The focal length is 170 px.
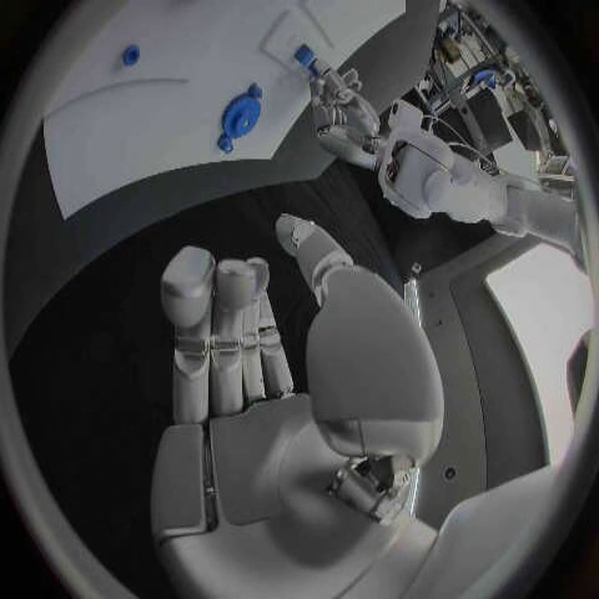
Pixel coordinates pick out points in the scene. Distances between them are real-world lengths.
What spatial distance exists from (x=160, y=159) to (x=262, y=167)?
265mm

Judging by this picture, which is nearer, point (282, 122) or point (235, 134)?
point (235, 134)

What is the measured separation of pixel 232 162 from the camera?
268mm

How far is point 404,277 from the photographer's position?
296.1cm

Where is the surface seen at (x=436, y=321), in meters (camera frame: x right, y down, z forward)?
(2.180, 0.273, 2.042)

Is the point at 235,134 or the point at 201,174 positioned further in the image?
the point at 201,174

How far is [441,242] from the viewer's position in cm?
225.4

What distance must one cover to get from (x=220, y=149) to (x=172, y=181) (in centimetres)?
8.4

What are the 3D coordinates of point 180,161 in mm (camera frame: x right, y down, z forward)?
(-158, -153, 170)

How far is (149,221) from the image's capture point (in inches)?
8.11

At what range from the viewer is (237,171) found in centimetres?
30.3

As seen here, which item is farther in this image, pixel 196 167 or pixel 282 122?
pixel 282 122

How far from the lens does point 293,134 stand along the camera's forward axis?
318mm

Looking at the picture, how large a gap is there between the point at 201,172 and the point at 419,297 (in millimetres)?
3301

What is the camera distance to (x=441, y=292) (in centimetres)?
218.5

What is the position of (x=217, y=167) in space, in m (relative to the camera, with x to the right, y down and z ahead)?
(-0.138, -0.189, 0.248)

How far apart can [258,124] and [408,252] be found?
3.282 metres

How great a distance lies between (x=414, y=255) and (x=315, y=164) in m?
2.994

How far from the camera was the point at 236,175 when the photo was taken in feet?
1.016

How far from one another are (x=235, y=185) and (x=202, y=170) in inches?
4.72

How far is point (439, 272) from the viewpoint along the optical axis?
2379mm
